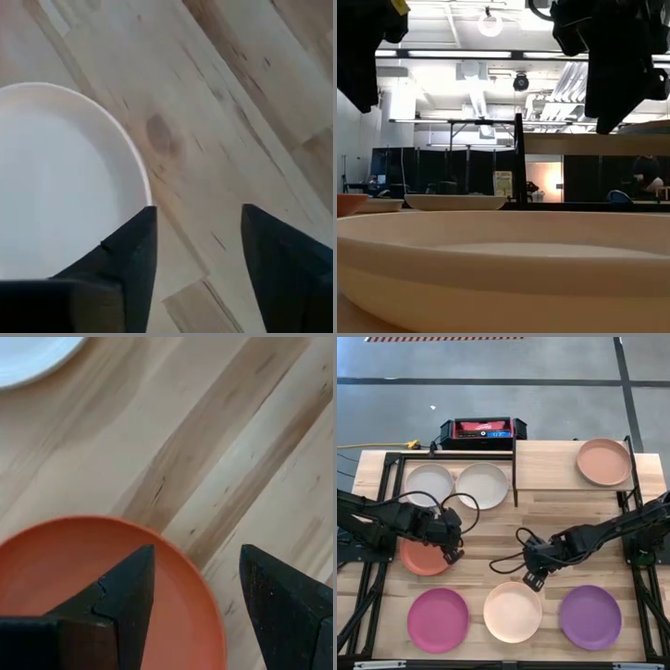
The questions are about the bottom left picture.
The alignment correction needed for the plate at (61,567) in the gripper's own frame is 3.9 inches left and 2.7 inches down.
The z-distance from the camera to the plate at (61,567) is 9.2 inches.
